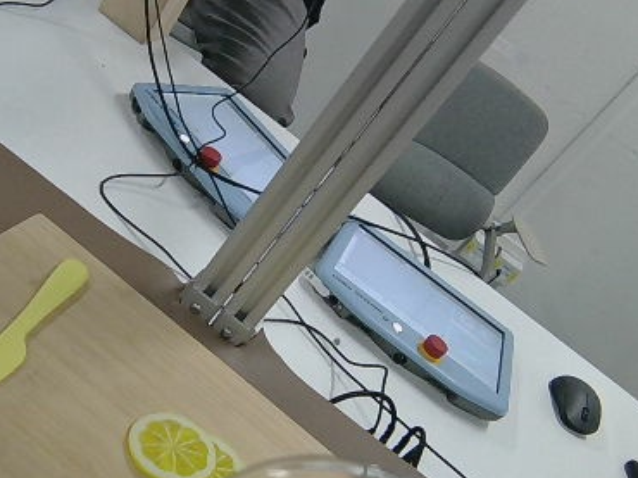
Query: Can you tell how far the point at (145, 411) is from the camera in centimeters? Number only.
Result: 52.8
Query: Can you tell how far the point at (161, 42) is from the camera in centimeters? Number only.
Result: 129.4
Query: For this image, is the camera closer to the point at (168, 306) or not, when compared with the point at (69, 178)? True or false?
Result: True
Query: please estimate depth for the point at (618, 266)
In centimeters, please. Number only.
Result: 259.2
Query: What's the z-distance of the point at (537, 209) from the camera in centimeters? Number only.
Result: 257.6
Query: Guess how far the point at (352, 299) is from the lens. In centimeters, please. Number only.
Result: 100.1
